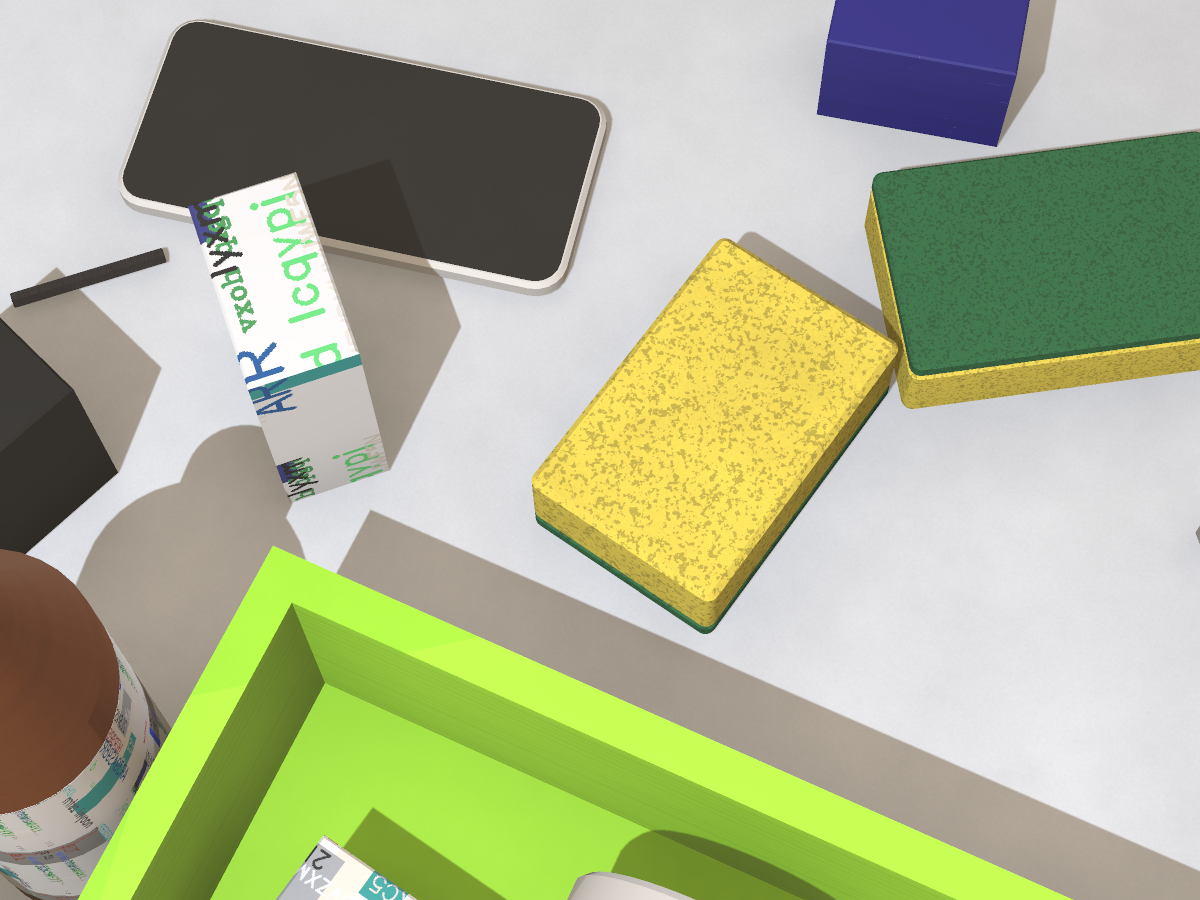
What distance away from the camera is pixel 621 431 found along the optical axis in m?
0.685

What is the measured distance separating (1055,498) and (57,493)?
0.300 metres

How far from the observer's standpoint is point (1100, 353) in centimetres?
70.2

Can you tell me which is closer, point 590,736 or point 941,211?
point 590,736

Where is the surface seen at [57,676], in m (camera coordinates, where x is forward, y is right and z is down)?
(0.538, -0.125, 0.052)

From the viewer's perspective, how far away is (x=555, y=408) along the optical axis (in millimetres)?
724

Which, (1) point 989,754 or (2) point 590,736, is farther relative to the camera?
(1) point 989,754

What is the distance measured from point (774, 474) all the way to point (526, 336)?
10.1cm

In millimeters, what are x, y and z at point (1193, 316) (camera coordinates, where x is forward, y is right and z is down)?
(698, 177, -40)

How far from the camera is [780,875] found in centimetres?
64.8

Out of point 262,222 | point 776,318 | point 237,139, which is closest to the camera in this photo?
point 262,222

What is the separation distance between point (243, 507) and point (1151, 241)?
0.287m

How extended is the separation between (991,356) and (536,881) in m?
0.204

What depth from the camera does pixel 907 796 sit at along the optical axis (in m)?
0.675

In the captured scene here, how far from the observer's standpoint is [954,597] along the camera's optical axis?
698 mm

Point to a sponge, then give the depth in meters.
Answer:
(713, 434), 0.684 meters

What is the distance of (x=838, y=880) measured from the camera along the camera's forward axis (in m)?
0.624

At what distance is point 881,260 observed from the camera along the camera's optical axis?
2.369ft
